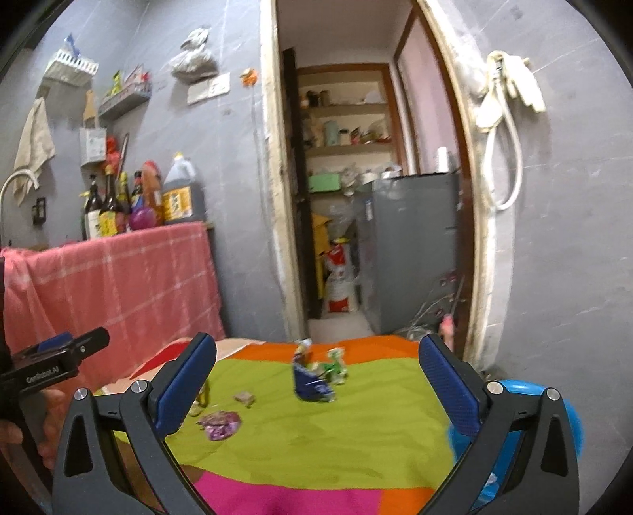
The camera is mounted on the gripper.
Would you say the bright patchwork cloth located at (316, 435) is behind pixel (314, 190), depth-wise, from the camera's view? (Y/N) N
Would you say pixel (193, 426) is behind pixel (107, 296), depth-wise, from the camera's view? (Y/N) N
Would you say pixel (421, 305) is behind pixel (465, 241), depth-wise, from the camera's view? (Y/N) Y
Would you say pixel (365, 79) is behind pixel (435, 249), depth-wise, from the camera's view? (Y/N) Y
